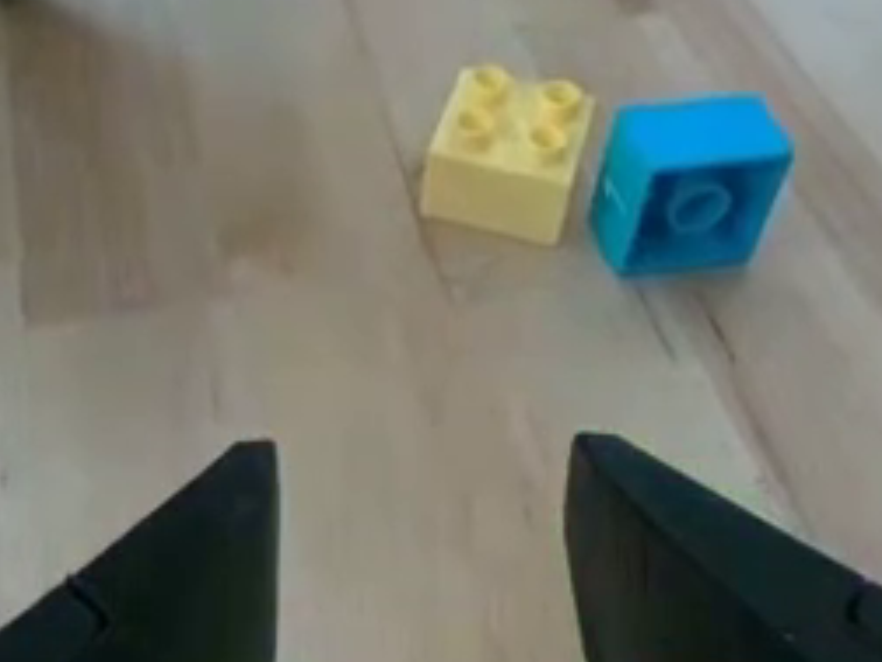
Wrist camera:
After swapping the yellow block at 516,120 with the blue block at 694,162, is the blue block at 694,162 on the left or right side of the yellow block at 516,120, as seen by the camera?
left
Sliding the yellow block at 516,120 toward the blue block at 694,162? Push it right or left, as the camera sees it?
right
